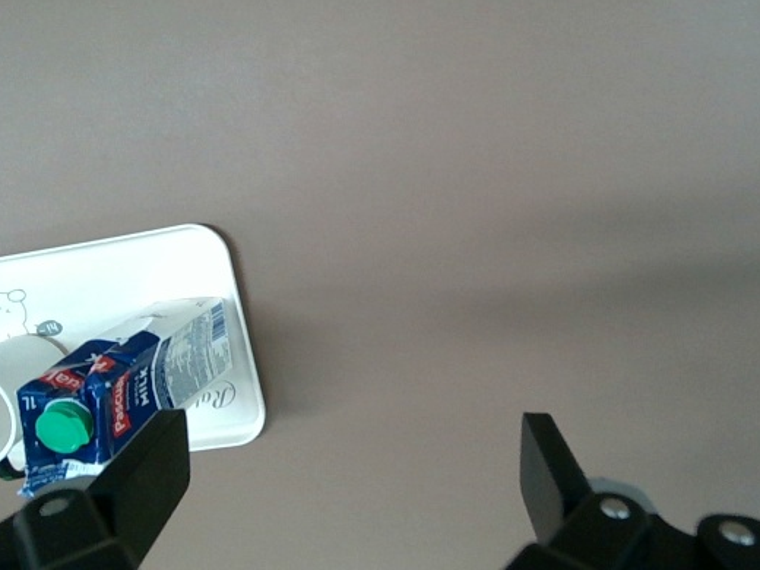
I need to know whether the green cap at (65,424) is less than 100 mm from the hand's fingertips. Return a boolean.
false

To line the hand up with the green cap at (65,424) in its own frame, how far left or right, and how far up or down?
left 193 mm and down 86 mm

